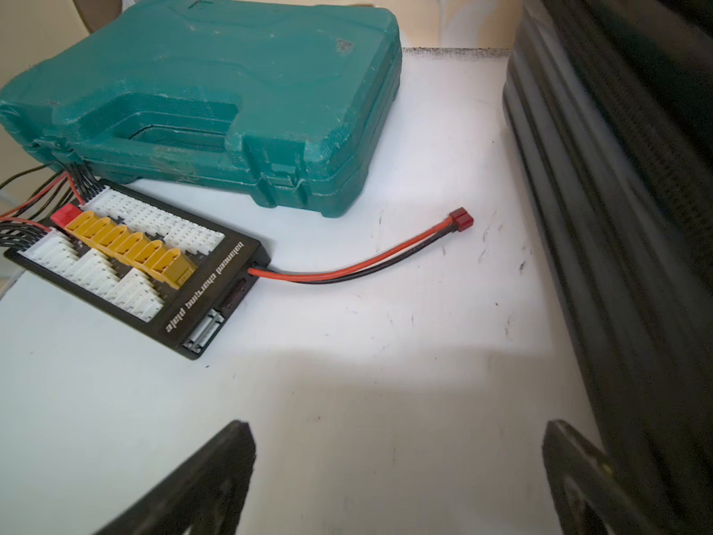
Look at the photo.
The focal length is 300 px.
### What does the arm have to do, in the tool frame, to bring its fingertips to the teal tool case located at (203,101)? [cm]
left: 12.9; up: 8.9; forward: 15.9

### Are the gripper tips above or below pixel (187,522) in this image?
above

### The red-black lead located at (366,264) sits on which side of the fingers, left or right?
left

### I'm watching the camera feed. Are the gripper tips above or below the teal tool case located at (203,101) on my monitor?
below

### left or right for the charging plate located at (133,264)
left

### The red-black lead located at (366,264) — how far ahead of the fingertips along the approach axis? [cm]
10.0

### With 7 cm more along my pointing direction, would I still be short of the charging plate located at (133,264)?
yes

